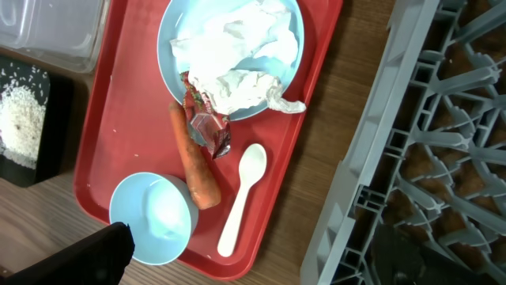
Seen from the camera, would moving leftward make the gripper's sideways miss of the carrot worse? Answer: No.
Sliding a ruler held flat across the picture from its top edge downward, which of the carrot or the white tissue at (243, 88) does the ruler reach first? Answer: The white tissue.
